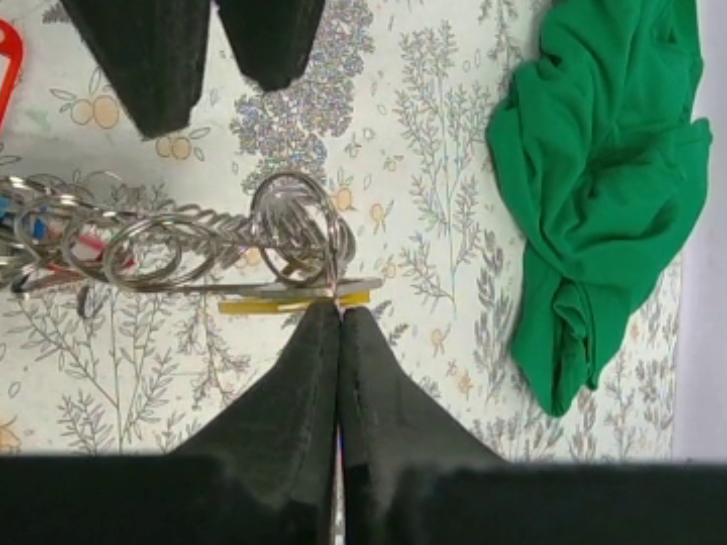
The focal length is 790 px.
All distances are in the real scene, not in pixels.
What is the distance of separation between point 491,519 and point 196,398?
0.330 metres

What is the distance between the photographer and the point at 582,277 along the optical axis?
19.66 inches

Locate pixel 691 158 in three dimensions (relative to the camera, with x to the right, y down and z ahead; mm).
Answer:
(215, -75, 518)

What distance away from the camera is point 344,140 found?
39.0 cm

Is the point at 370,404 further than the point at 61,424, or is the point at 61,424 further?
the point at 61,424

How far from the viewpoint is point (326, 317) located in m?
0.132

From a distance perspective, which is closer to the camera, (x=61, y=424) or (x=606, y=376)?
(x=61, y=424)

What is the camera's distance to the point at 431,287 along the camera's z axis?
0.447 meters

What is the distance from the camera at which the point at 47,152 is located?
0.955ft

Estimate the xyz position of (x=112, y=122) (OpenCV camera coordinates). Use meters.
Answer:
(-0.099, -0.059, 0.307)

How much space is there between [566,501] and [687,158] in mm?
525

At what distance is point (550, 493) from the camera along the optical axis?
0.034 metres

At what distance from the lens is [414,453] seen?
80 mm

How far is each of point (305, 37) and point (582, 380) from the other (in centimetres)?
42.5

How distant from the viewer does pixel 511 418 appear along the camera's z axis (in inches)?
20.30

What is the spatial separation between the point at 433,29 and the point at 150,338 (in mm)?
224

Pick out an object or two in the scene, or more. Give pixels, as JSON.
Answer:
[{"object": "keyring", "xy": [166, 245]}]
